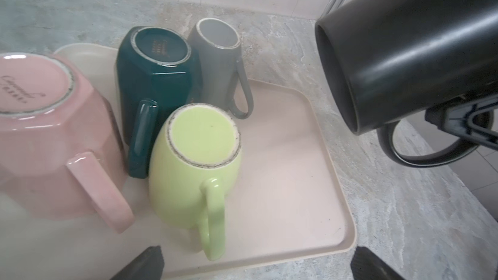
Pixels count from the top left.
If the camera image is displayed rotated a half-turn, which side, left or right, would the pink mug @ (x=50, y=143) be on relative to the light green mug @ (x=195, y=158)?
right
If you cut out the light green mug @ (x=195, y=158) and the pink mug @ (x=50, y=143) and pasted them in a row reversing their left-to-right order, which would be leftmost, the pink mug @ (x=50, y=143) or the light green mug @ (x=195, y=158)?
the light green mug
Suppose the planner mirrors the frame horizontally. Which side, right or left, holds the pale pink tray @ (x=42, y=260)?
right
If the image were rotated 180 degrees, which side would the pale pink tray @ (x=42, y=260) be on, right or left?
right
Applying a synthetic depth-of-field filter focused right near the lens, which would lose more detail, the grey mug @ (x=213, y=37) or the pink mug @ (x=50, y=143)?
the grey mug
